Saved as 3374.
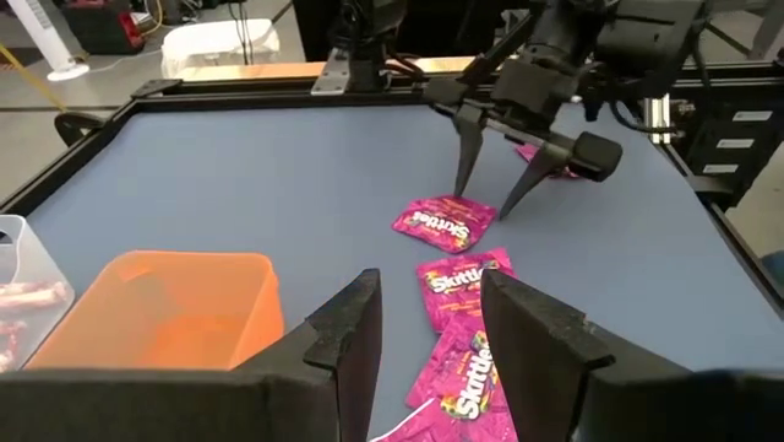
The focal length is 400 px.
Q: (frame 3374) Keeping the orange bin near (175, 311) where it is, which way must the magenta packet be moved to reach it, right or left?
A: left
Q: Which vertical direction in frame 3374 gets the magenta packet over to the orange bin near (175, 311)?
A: down
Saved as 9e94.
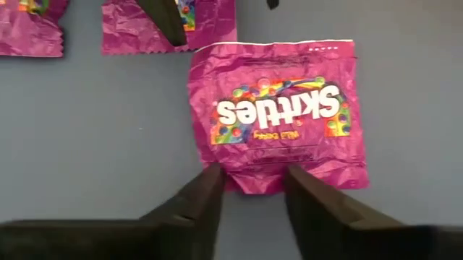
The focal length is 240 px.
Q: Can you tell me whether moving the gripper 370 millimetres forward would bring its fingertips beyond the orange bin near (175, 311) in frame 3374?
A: yep
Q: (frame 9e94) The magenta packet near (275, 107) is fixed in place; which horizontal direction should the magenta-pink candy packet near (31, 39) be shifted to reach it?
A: right
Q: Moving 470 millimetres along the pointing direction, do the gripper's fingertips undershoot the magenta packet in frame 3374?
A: nope
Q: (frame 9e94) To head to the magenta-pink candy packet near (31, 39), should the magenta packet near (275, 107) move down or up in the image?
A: up
